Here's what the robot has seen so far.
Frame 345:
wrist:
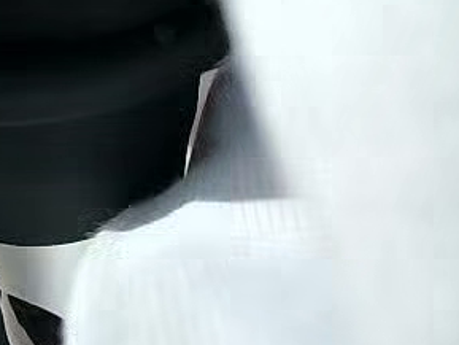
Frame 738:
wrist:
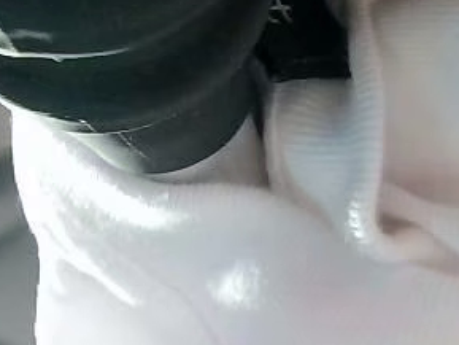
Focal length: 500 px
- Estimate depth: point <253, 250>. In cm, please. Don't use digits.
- eight centimetres
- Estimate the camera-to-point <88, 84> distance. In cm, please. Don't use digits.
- seven centimetres
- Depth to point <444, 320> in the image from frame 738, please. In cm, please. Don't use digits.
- seven centimetres
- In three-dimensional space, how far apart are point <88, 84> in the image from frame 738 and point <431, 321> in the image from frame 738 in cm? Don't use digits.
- six centimetres
